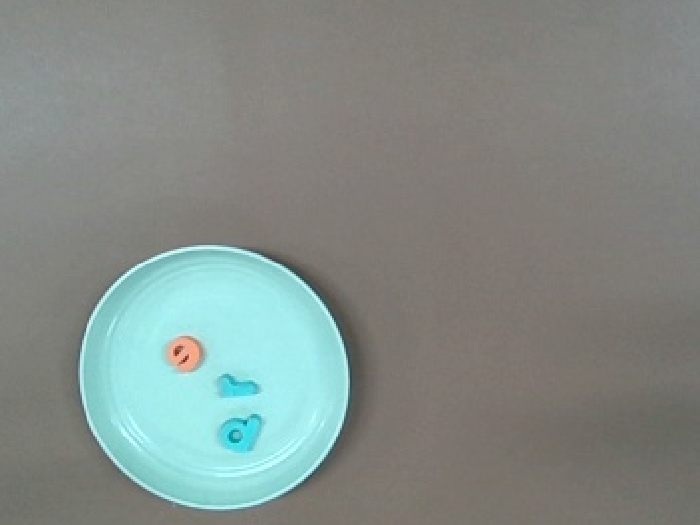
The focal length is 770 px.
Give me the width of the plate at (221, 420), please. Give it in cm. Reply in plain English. 19.8 cm
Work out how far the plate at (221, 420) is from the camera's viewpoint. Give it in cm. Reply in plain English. 58.5 cm.
